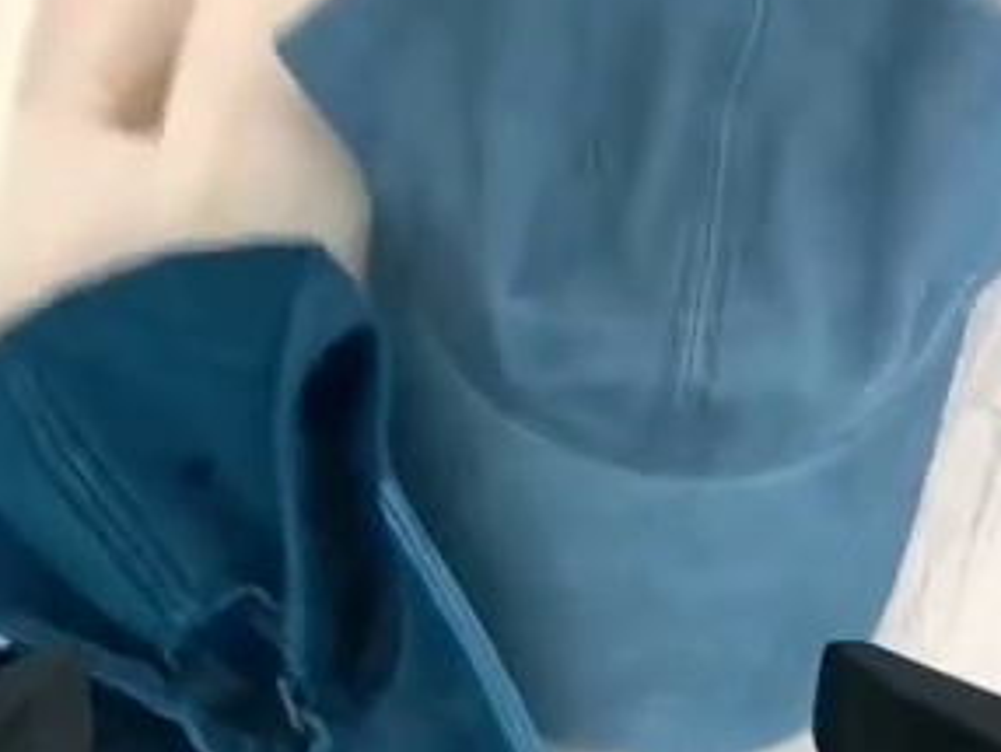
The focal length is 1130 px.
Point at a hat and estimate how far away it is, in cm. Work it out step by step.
Position in the image: (719, 134)
Opposite edges: (305, 89), (935, 432)
Span in the image = √((935 - 305)² + (432 - 89)²) = 717 px
True span ≈ 17.3 cm
Depth = focal length · true span / span in the image = 1130 · 17.3 / 717 = 27.3 cm
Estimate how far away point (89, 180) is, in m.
0.329
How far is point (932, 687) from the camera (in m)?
0.091
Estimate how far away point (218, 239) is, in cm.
32.4
